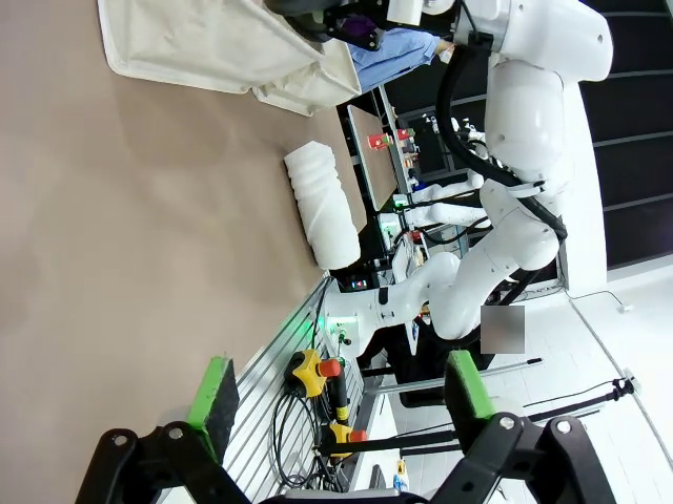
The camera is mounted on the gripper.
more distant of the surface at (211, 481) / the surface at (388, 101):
surface at (388, 101)
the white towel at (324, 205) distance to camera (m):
0.607
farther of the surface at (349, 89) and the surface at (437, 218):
surface at (437, 218)
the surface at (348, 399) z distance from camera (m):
1.006
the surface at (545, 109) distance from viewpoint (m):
0.334
